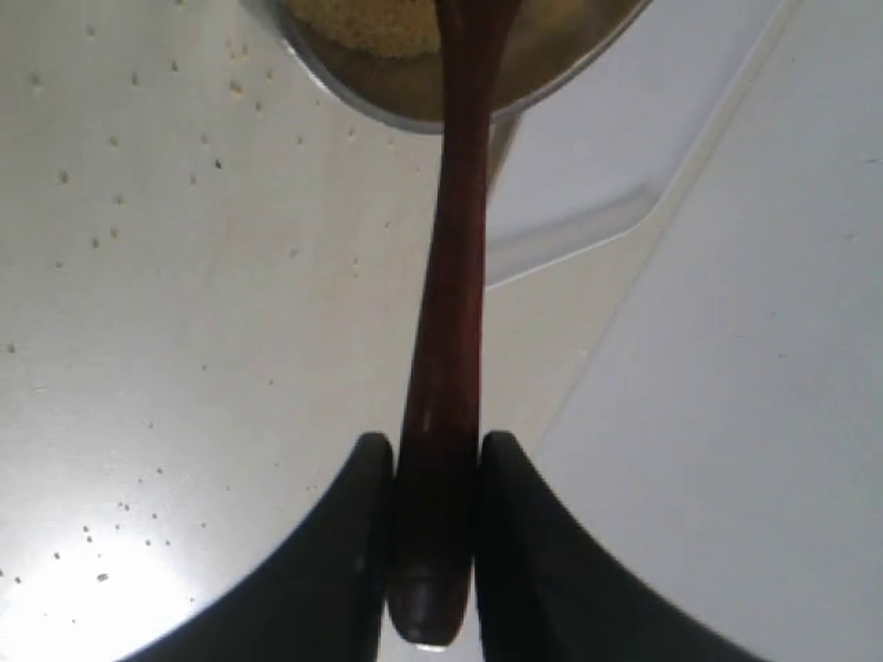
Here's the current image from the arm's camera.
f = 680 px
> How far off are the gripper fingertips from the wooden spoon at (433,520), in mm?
17
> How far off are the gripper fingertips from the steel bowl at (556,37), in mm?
118
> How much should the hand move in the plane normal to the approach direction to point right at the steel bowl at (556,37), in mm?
right: 32, up: 74
